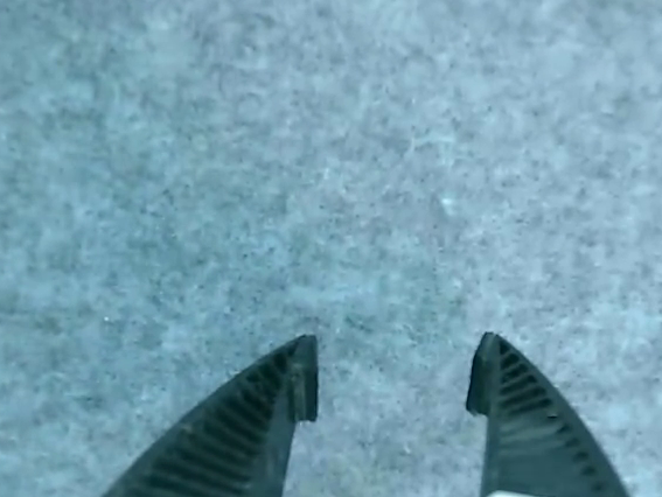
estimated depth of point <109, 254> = 131 mm
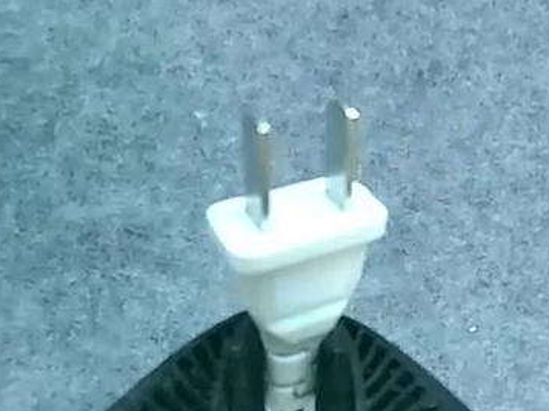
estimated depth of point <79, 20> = 198 mm
